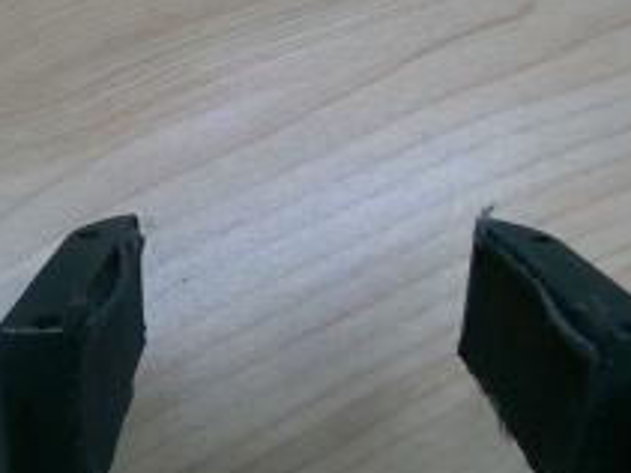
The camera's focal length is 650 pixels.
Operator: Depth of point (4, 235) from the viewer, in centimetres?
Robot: 12.1 cm
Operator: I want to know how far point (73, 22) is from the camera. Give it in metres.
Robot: 0.148 m
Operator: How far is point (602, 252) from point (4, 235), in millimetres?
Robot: 126 mm
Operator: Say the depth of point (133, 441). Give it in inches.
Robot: 4.3 in
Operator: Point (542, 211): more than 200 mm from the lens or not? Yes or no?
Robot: no
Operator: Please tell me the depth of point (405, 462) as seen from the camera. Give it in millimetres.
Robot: 118 mm
